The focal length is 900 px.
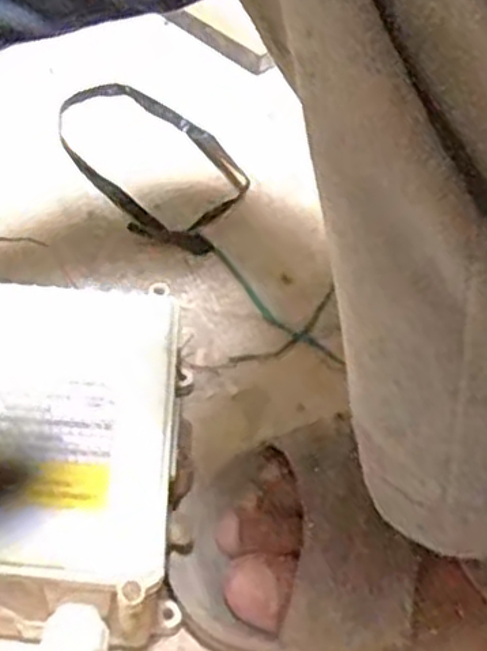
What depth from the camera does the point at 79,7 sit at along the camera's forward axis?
343 mm

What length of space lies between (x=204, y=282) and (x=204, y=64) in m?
0.239

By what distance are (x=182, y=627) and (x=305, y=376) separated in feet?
0.500

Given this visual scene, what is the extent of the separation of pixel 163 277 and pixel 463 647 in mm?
250

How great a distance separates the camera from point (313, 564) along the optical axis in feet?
1.331

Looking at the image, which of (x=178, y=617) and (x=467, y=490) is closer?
(x=467, y=490)

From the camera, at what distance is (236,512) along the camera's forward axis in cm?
43.3

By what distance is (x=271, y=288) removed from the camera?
556 millimetres

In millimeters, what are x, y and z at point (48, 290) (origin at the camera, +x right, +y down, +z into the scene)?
(-103, -18, 468)

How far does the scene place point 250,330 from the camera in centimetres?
53.3

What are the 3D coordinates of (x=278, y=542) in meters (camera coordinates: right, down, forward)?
(0.014, 0.093, 0.421)

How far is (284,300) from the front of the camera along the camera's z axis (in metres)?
0.550

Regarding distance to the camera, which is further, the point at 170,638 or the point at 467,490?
the point at 170,638

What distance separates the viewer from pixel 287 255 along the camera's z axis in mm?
571

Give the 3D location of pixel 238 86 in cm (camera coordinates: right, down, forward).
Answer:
(-0.3, -19.4, 71.7)

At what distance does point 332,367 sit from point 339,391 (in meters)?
0.017

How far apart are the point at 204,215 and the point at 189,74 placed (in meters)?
0.194

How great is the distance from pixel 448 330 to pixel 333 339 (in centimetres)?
28.0

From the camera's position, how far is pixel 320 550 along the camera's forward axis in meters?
0.408

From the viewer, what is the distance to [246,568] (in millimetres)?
413
